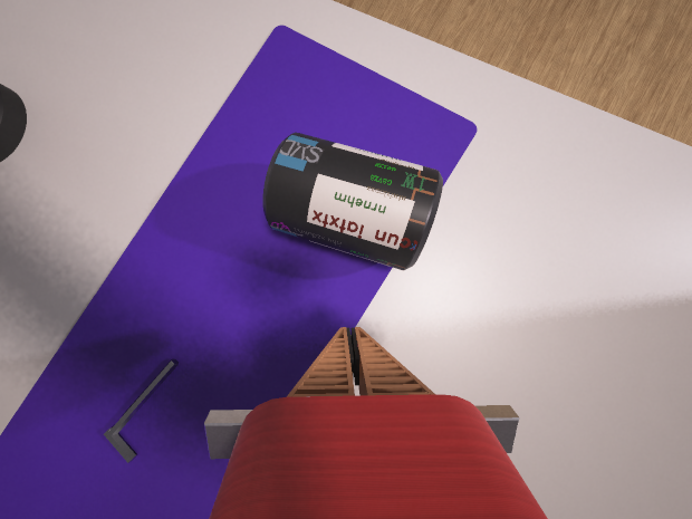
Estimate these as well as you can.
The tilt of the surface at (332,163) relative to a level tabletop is 17°.
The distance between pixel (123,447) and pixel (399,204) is 297 mm.
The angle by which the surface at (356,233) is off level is 45°.
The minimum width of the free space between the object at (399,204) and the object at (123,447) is 145 mm.
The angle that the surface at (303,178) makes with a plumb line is 84°.
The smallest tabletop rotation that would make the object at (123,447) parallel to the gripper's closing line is 48°.
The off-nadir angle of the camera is 6°.
